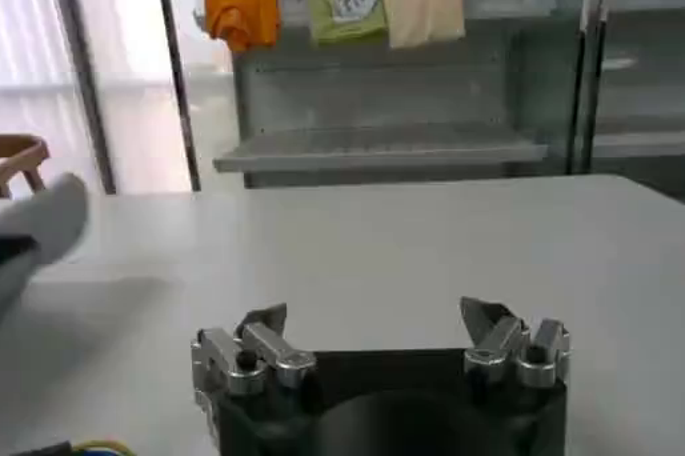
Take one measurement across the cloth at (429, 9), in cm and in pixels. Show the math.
Actual span: about 18.3 cm
Opposite edges: (387, 15), (461, 6)
Span in the image = sqrt((461 - 387)^2 + (15 - 6)^2) = 75 px
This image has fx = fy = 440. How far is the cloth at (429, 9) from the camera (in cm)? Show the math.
Distance = focal length * actual span / span in the image = 440 * 18.3 / 75 = 107.4 cm
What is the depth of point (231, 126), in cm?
150.9
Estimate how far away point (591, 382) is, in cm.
25.0
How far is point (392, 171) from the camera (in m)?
1.490
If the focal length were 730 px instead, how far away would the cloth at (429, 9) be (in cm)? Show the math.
Distance = focal length * actual span / span in the image = 730 * 18.3 / 75 = 178.1 cm
